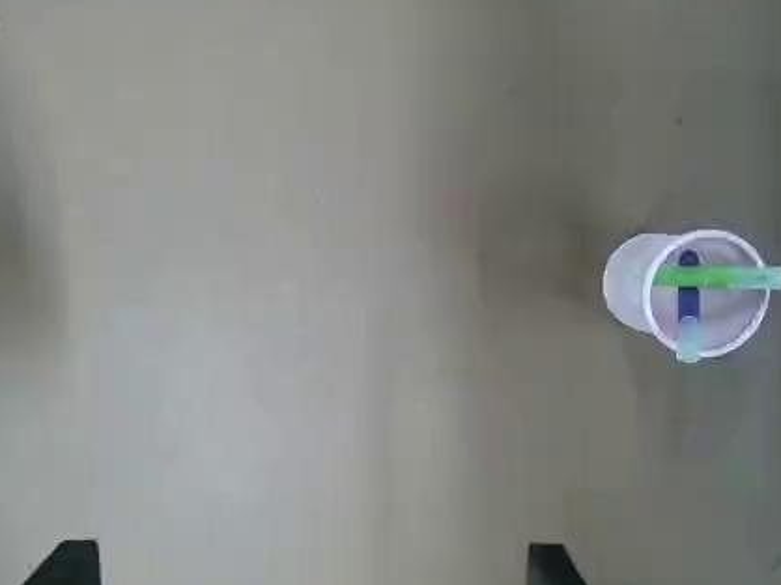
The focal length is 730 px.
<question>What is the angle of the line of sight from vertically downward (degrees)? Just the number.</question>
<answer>7</answer>
